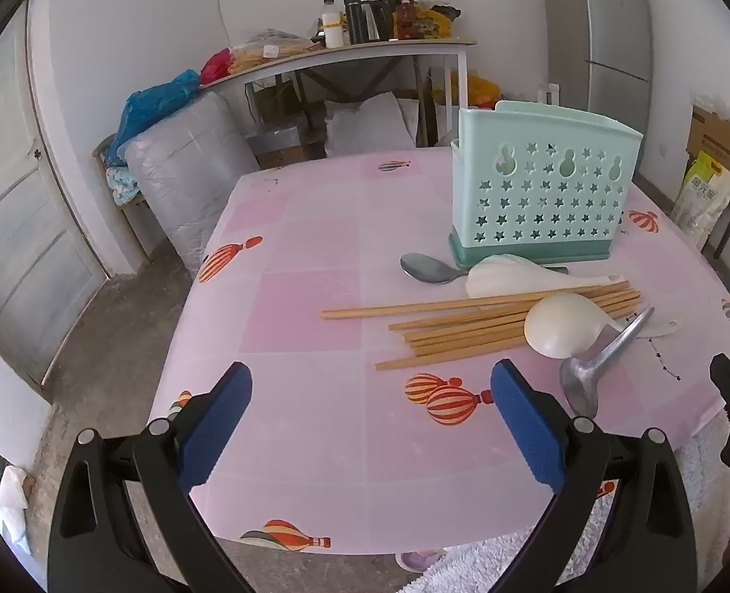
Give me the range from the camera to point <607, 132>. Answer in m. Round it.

around 0.16 meters

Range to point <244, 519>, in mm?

around 136 millimeters

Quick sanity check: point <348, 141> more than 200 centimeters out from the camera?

no

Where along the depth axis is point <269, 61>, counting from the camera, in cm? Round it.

around 84 centimeters

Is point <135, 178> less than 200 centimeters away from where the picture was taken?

yes

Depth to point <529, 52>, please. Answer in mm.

around 1423 millimeters

